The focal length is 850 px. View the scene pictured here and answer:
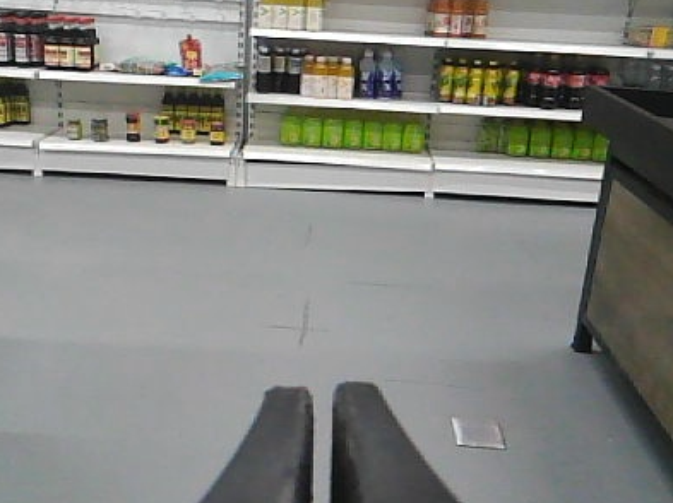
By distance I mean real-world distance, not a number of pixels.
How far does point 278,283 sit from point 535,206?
1.593m

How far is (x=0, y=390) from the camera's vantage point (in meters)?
2.059

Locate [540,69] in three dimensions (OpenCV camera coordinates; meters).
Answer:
(0.955, -0.861, 4.017)

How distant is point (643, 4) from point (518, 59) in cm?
62.6

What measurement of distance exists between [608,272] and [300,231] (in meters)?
1.427

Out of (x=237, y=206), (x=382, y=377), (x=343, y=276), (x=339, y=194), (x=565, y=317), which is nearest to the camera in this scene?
(x=382, y=377)

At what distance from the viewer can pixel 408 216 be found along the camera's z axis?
12.063 feet

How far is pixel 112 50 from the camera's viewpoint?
412.9 centimetres

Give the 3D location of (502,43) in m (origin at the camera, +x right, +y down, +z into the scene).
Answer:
(0.750, -0.947, 3.864)

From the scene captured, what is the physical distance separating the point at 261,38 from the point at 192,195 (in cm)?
83.9

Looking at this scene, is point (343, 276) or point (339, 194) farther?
point (339, 194)

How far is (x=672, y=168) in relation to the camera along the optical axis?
1.690 meters

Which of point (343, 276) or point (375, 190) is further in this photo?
point (375, 190)

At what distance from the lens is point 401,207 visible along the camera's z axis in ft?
12.506

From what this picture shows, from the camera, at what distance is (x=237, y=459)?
0.093 m

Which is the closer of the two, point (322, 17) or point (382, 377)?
point (382, 377)

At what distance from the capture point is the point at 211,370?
222.6 centimetres

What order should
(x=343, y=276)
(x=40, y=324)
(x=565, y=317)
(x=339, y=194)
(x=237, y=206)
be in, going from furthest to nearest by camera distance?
1. (x=339, y=194)
2. (x=237, y=206)
3. (x=343, y=276)
4. (x=565, y=317)
5. (x=40, y=324)

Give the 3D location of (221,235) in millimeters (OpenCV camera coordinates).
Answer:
(-449, -64, 3278)

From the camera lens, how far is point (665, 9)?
4040mm

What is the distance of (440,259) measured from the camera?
10.423 ft

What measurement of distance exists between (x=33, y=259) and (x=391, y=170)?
1697 mm

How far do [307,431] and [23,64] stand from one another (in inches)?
164.68
